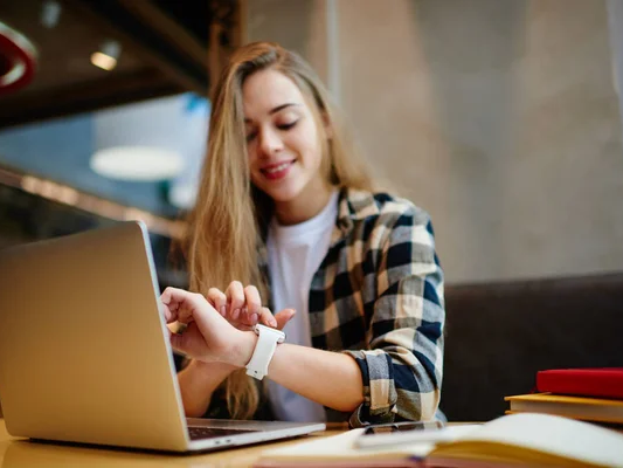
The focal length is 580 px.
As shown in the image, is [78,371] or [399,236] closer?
[78,371]

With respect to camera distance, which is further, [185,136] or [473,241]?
[185,136]

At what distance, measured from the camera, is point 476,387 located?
4.43 ft

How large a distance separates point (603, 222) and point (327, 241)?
0.82m

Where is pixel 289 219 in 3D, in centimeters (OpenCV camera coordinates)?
(-6, -4, 148)

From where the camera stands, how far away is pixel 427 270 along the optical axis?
3.67ft

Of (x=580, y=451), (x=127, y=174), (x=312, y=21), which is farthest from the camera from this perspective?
(x=127, y=174)

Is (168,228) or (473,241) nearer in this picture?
(473,241)

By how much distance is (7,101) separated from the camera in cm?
491

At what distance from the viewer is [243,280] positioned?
1.31 m

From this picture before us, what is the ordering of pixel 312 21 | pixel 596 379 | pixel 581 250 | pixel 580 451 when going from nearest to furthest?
pixel 580 451, pixel 596 379, pixel 581 250, pixel 312 21

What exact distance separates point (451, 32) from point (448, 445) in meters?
1.68

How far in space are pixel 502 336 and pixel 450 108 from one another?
84cm

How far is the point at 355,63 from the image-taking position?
2.10m

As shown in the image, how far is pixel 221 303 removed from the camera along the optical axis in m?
0.88

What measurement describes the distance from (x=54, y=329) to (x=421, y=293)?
0.63 metres

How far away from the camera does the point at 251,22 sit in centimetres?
228

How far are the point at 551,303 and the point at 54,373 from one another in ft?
3.43

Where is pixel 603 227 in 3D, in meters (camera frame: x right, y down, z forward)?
(0.82, -0.02, 1.62)

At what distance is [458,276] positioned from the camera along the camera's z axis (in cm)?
183

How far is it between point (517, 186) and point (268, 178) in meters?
0.83

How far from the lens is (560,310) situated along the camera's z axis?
1.30 m

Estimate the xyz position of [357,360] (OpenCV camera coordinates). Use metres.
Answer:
(0.07, 0.21, 0.94)
